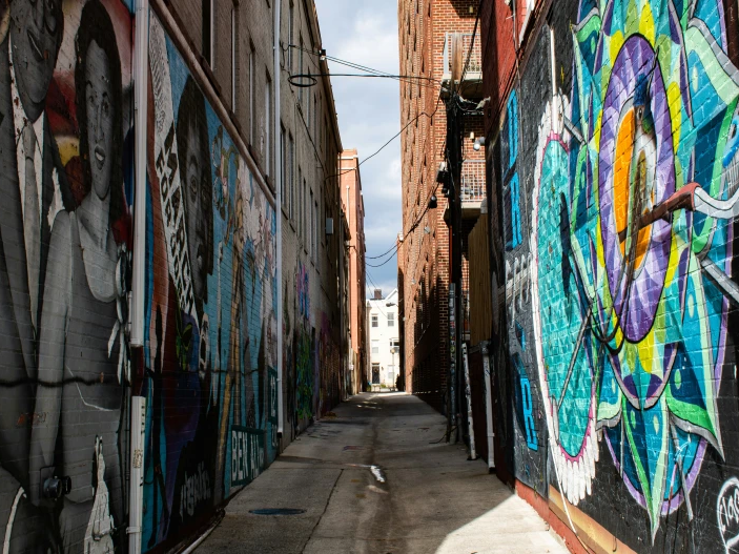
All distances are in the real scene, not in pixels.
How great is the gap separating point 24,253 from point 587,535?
4648mm

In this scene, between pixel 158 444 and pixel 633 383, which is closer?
pixel 633 383

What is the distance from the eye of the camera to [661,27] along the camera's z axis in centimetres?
427

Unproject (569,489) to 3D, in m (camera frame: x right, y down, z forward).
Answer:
(1.75, 1.87, 6.70)

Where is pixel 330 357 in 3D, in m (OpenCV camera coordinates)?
(-1.48, 3.09, 29.04)

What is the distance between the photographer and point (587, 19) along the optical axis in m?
5.78

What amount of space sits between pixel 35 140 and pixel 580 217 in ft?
13.1

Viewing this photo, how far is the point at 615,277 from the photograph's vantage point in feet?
17.0

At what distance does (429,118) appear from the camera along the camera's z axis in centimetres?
2366

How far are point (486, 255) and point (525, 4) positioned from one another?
12.9 ft

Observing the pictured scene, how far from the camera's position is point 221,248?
9223mm

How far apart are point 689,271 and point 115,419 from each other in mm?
3969

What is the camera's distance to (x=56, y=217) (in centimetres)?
464

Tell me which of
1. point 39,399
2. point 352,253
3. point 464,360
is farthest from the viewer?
point 352,253

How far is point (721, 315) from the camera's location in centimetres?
362

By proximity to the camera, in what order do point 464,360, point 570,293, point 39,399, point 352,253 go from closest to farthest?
point 39,399, point 570,293, point 464,360, point 352,253

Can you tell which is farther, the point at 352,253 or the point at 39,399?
the point at 352,253

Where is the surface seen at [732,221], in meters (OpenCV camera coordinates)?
(1.67, -0.26, 3.51)

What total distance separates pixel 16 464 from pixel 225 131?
20.6 ft

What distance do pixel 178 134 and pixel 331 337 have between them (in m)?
23.3

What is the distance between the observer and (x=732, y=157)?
350 cm

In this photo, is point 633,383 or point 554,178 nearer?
point 633,383

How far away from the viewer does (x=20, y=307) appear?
4.16m
